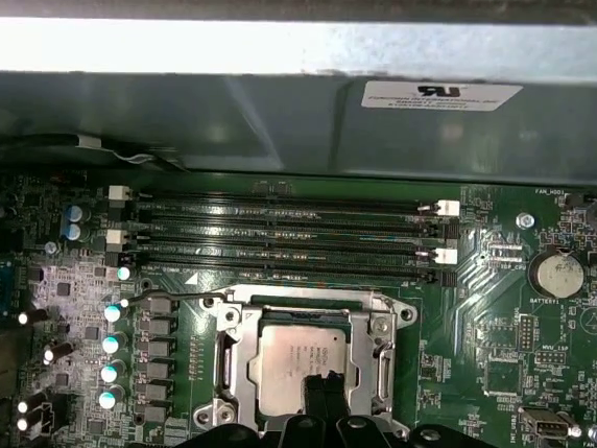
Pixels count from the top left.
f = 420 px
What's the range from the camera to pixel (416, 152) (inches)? 5.7
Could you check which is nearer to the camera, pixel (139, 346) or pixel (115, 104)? pixel (115, 104)
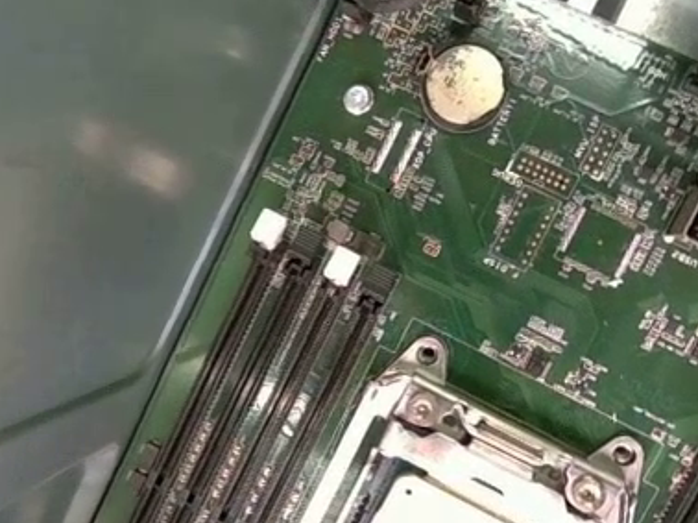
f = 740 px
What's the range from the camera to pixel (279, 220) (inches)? 7.1
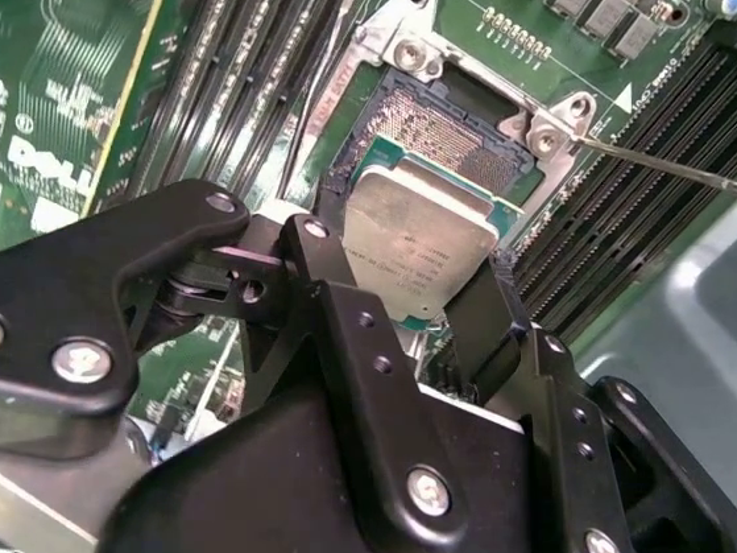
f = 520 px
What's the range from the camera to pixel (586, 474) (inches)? 3.2
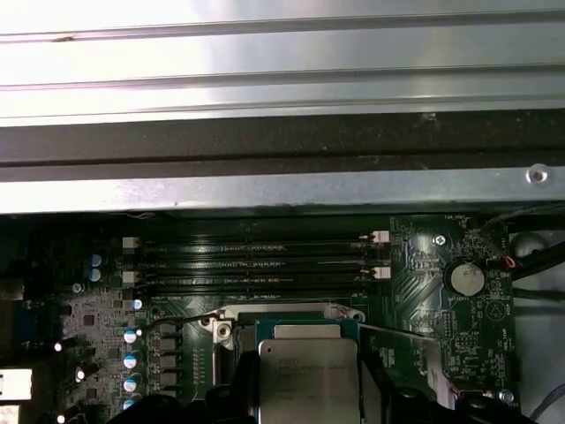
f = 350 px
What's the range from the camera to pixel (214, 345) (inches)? 8.3
